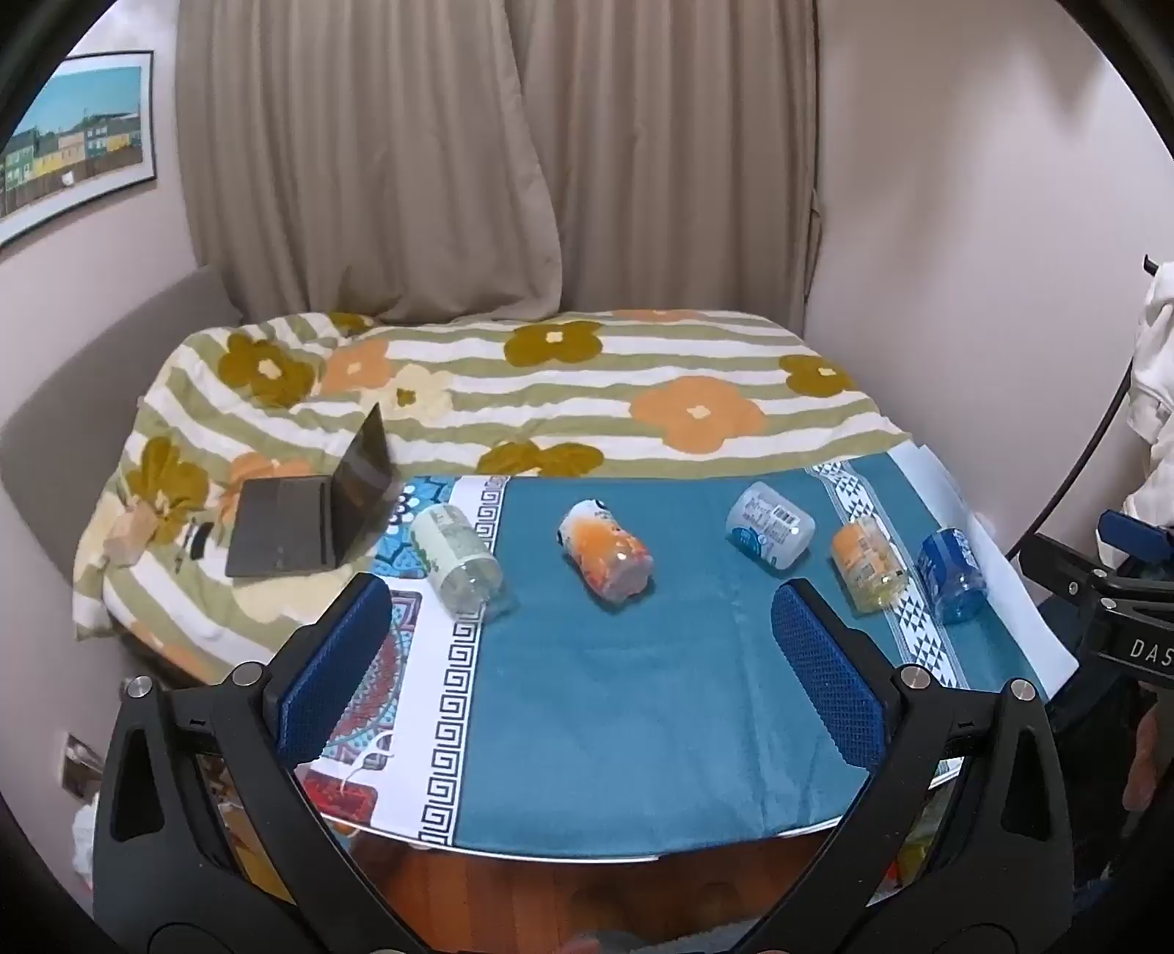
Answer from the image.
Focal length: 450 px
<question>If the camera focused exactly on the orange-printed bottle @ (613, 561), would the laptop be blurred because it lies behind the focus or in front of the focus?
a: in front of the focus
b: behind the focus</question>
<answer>b: behind the focus</answer>
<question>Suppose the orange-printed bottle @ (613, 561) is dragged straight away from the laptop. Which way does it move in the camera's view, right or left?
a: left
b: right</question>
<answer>b: right</answer>
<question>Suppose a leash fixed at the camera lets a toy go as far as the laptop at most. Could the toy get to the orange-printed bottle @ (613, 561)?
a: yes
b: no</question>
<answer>a: yes</answer>
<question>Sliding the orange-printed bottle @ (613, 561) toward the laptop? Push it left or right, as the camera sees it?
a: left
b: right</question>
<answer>a: left</answer>
